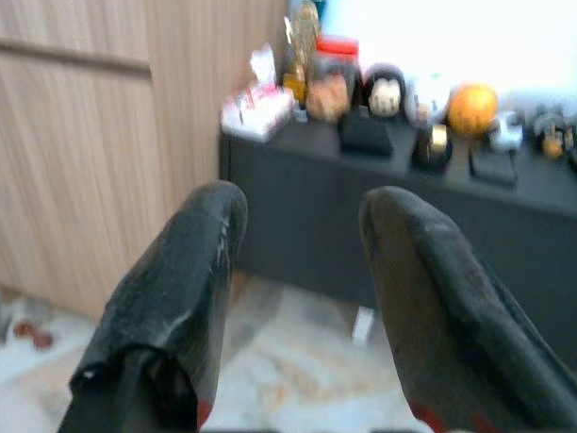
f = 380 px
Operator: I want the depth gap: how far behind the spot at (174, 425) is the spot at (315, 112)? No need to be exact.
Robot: 75cm
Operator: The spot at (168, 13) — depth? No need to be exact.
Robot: 48cm
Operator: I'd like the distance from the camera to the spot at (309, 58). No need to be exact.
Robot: 85cm
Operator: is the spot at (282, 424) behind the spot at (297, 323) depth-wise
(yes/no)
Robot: no
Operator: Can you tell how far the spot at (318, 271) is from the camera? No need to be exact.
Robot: 79cm
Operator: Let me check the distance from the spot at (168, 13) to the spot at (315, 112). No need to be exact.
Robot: 40cm
